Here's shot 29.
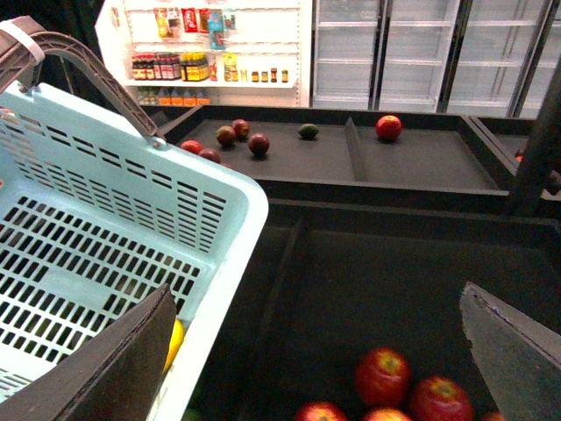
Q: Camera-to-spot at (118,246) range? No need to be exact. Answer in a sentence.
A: It's about 465 mm away.
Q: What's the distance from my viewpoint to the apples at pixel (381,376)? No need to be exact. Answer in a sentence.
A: That's 491 mm.
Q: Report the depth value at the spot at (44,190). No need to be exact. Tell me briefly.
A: Somewhere near 471 mm.
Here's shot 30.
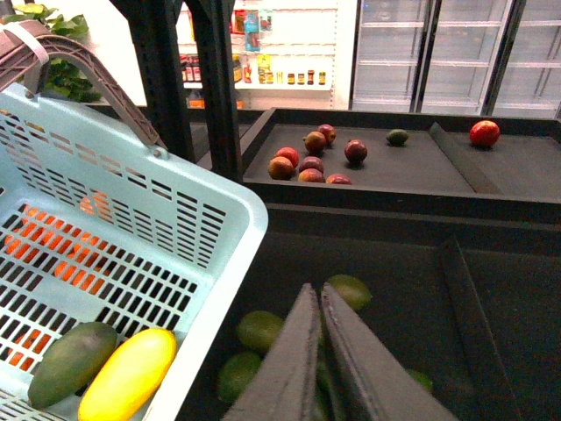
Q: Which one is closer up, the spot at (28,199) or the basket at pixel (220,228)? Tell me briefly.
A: The basket at pixel (220,228), it seems.
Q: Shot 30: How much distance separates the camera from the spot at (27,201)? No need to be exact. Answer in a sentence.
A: I'd estimate 494 mm.
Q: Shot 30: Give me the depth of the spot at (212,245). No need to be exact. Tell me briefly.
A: 417 mm or so.
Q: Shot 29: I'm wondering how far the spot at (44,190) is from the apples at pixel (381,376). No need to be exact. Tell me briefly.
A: approx 534 mm
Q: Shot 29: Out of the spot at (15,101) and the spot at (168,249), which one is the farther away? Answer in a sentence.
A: The spot at (168,249), it's more distant.
